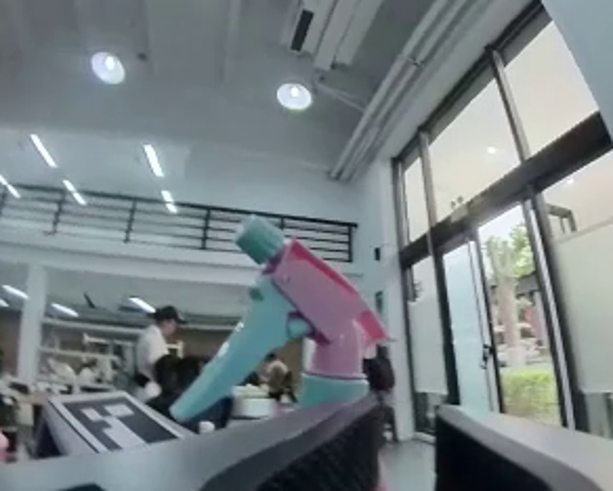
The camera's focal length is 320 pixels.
in the picture how much farther away the spot at pixel <309, 194> is than the spot at pixel <578, 303>
(Unit: feet) Just the number. 12.1
In this image, is the spot at pixel <160, 124> over 7 ft away from the camera? yes
Find the depth of the spot at pixel <162, 173>. (Unit: feet) Just the number. 16.3
From the camera's point of view, how much farther is the spot at pixel <301, 210> than the spot at pixel <597, 317>? (Unit: feet) Just the number. 12.4
What's the straight distance from the spot at pixel <597, 317> over to the spot at pixel <162, 173>? (Unit: feet) Just the number. 18.5
